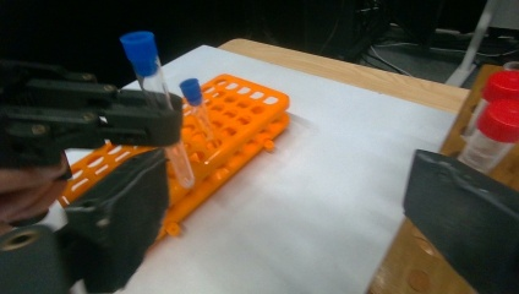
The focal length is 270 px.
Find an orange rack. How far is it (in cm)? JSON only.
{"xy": [247, 107], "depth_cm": 32.0}
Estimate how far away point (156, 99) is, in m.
0.152
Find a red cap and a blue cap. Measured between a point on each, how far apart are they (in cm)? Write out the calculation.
Red cap: pixel (498, 121), depth ≈ 12.5 cm
Blue cap: pixel (137, 41), depth ≈ 13.4 cm
Offset in the image plane ≈ 18.0 cm
Depth offset = 13.4 - 12.5 = 0.9 cm
Straight-line distance = sqrt(offset in the image plane^2 + depth offset^2) = sqrt(18.0^2 + 0.9^2) = 18.0 cm
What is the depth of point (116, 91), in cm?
17.1
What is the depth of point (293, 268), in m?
0.216
